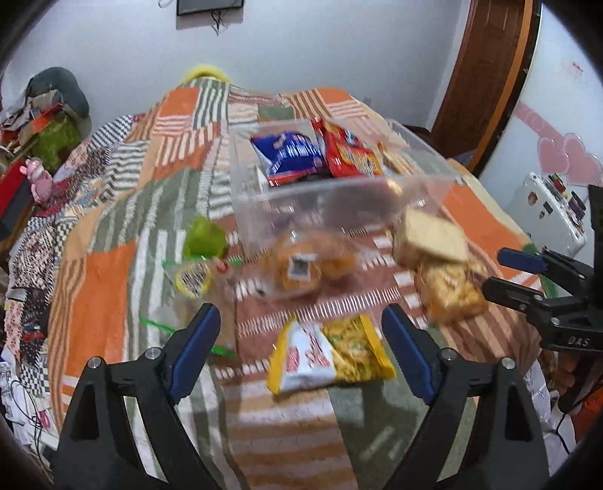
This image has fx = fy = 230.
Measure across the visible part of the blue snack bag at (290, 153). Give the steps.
True size ≈ 6.4 cm
Opposite edges: (262, 162), (316, 146)
Size in pixels = sqrt((316 - 262)^2 + (162 - 146)^2) = 56 px
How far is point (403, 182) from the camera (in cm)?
20.8
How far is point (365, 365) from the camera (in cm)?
13.2
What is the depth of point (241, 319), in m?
0.189
